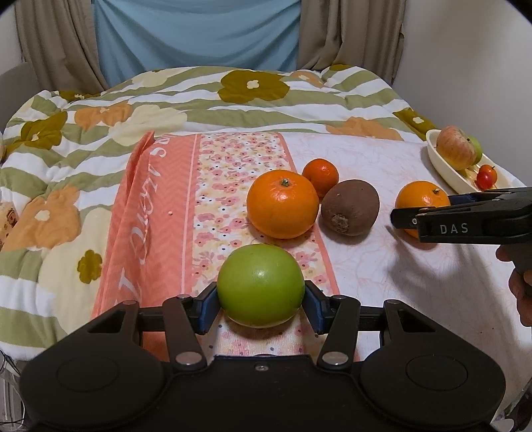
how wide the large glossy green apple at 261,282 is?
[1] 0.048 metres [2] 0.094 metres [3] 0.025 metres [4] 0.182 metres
[1] 0.048 metres
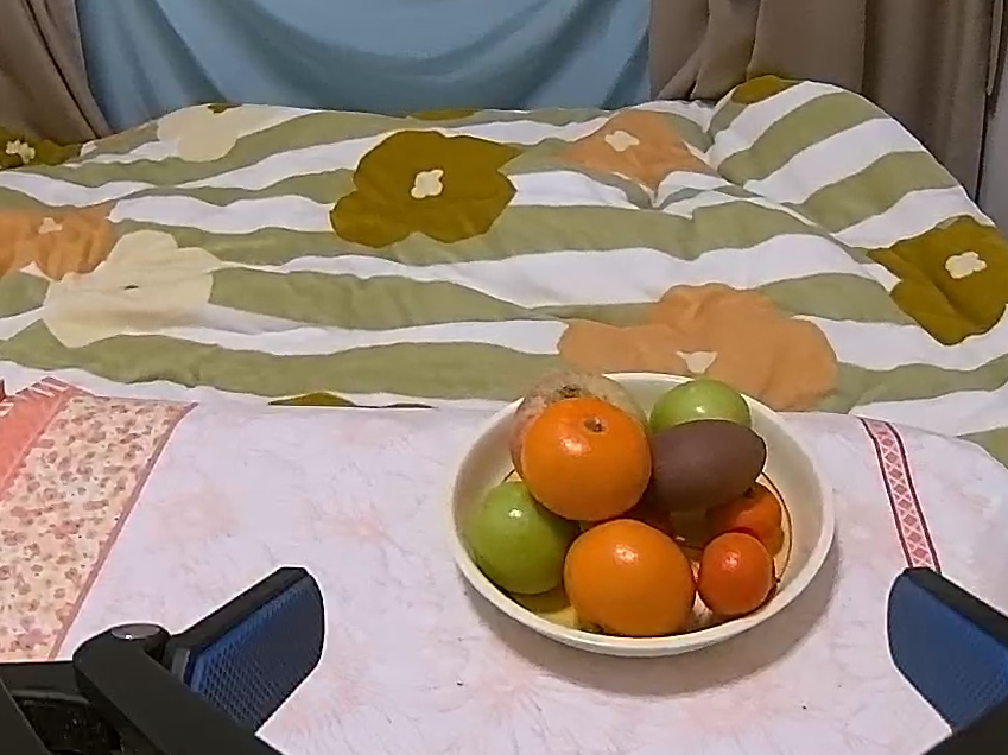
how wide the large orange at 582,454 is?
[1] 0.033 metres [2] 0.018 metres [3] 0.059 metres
[3] 0.059 metres
